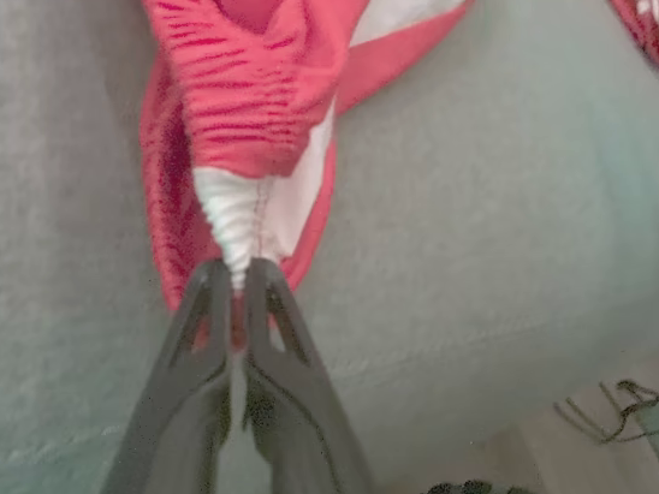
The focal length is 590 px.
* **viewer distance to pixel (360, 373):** 17.3 cm.
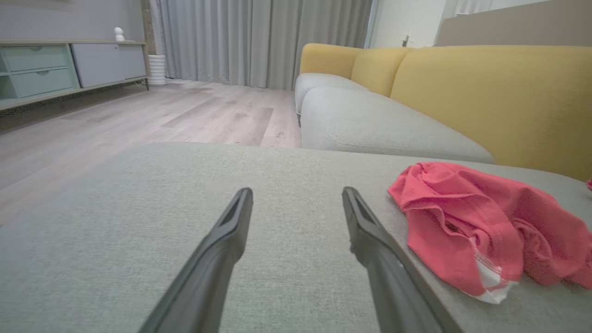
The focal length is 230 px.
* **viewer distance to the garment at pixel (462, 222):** 20.9 cm.
